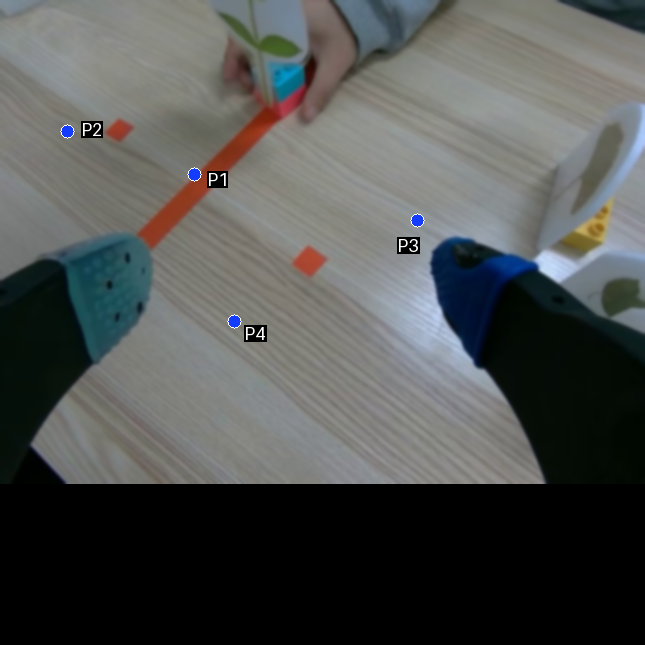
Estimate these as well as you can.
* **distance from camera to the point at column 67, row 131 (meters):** 0.367
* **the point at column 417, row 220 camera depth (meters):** 0.325
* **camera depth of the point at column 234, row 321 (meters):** 0.294
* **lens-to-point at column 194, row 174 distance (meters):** 0.346
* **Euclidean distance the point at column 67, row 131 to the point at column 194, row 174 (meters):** 0.133
